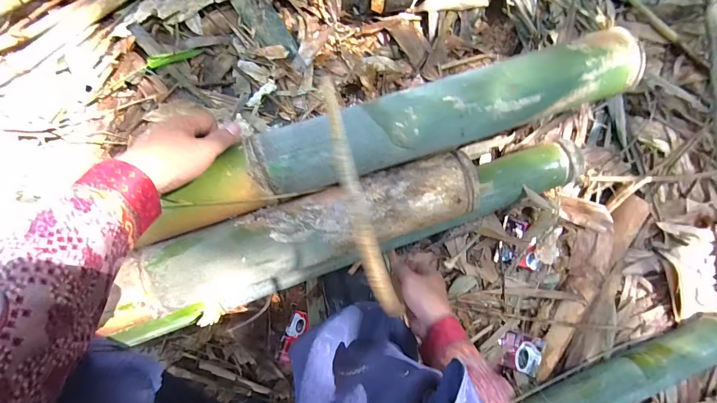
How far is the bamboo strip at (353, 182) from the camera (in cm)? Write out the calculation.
Edges: (319, 82), (392, 316)
True span ≈ 25.1 cm
Span in pixels = sqrt((392 - 319)^2 + (316 - 82)^2) = 245 px
Focal length ≈ 350 px
Distance from the camera = focal length * true span / span in pixels = 350 * 25.1 / 245 = 35.9 cm
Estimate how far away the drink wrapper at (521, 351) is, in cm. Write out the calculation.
Edges: (497, 340), (542, 353)
True span ≈ 8.6 cm
Span in pixels = sqrt((542 - 497)^2 + (353 - 340)^2) = 47 px
Distance from the camera = focal length * true span / span in pixels = 350 * 8.6 / 47 = 64.0 cm
